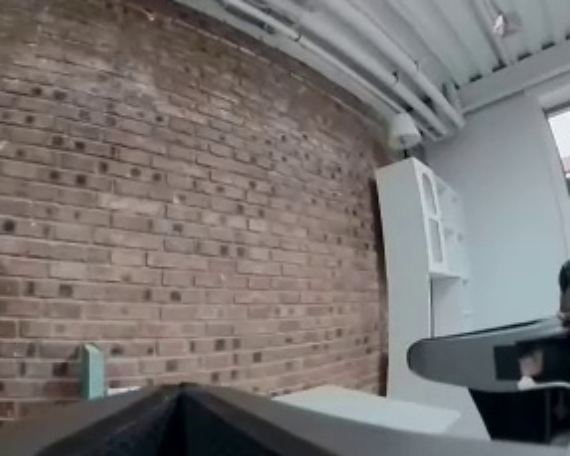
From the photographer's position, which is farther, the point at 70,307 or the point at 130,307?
the point at 130,307

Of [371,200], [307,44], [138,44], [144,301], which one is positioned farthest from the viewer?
[371,200]

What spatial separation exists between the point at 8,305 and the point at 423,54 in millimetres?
2999

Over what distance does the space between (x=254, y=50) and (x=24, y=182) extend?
51.38 inches

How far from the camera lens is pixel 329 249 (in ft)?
5.111

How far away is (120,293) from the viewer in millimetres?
783

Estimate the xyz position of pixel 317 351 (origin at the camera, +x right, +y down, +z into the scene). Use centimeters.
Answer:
(17.1, 56.0, 137.3)

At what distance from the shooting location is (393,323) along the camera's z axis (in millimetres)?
1730

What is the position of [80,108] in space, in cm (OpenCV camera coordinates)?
(-62.7, -40.9, 78.2)

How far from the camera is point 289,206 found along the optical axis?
4.596ft

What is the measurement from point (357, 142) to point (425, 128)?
3.548 feet

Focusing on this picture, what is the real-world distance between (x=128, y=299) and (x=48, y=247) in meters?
0.287

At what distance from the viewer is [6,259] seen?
0.559 meters

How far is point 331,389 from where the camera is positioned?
49.69 inches

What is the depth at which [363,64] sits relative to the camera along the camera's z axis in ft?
5.950

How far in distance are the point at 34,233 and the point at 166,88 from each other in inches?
29.08

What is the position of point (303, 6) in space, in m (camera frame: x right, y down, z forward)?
(0.168, -1.127, 1.427)

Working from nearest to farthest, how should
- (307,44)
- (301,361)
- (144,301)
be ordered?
(144,301), (301,361), (307,44)

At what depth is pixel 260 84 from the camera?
1.442 m

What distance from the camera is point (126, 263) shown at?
0.814 m

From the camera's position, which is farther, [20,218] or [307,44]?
[307,44]

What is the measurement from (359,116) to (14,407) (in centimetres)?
239.8

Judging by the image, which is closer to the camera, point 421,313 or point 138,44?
point 138,44
